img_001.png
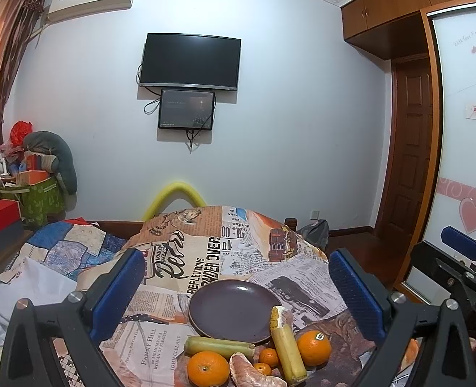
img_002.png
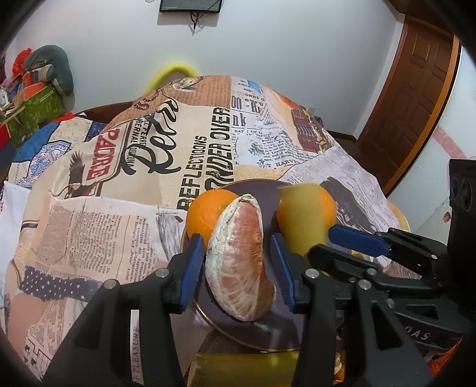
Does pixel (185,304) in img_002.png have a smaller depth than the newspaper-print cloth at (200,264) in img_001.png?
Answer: Yes.
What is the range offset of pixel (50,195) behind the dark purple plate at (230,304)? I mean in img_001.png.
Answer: ~2.5 feet.
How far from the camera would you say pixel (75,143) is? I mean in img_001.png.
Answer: ~4.5 feet.
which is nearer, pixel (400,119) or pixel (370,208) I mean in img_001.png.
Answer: Pixel (400,119).
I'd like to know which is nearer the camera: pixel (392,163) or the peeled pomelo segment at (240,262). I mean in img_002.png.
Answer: The peeled pomelo segment at (240,262).
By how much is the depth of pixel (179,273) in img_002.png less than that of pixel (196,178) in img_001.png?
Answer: 5.3 feet.
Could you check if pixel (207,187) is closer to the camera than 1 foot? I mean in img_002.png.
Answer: Yes.
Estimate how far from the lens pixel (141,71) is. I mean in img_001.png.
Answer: ~4.3 feet.
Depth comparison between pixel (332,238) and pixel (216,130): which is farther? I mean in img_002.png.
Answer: Pixel (216,130).
